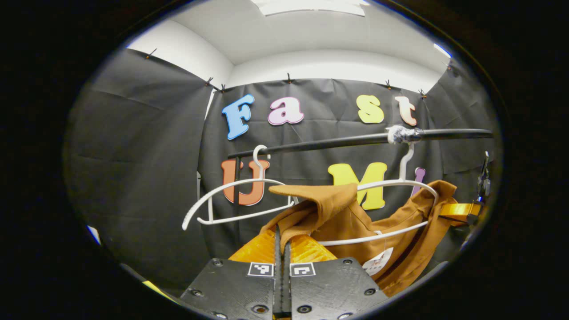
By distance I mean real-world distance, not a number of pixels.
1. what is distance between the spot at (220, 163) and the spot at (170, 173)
About 13.0 inches.
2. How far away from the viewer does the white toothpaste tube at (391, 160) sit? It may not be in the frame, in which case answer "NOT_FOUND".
NOT_FOUND
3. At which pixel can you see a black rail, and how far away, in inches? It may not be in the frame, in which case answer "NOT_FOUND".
(338, 141), 8.5 inches
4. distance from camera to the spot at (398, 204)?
About 23.7 inches.
